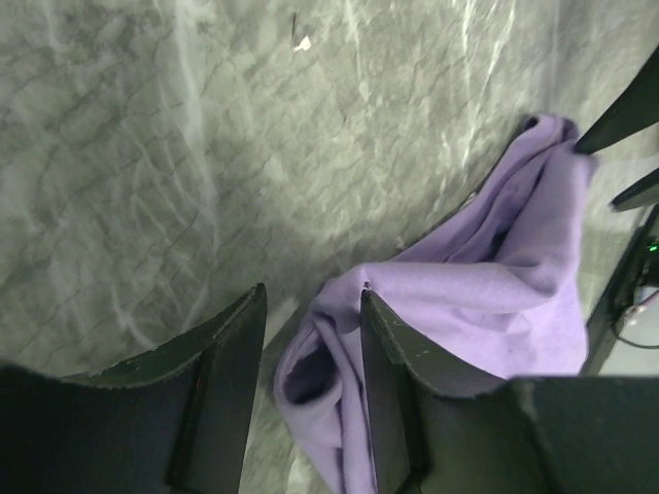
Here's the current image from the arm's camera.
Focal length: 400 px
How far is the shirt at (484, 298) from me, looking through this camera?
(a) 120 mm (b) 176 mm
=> (b)
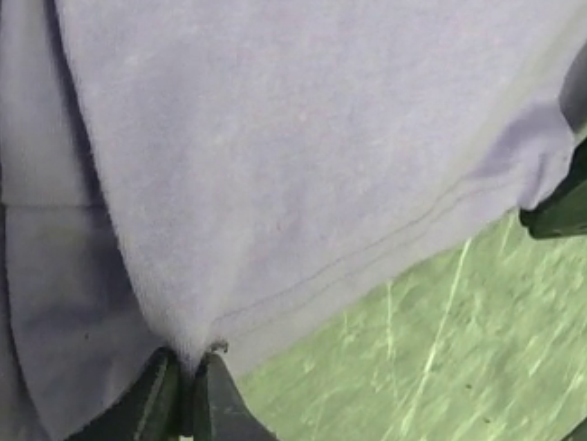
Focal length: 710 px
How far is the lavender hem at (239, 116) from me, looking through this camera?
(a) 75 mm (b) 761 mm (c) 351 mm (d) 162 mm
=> (d)
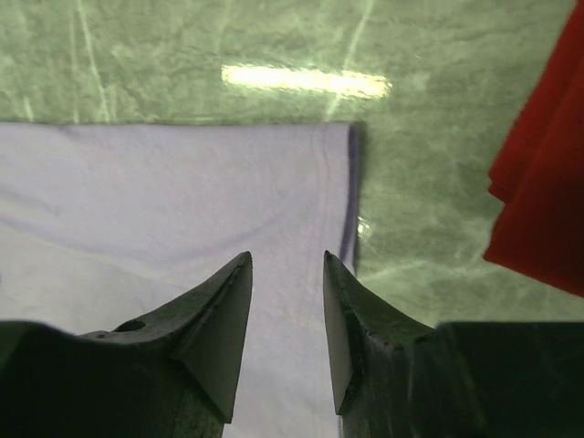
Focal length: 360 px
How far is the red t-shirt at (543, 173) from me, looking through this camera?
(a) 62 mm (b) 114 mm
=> (b)
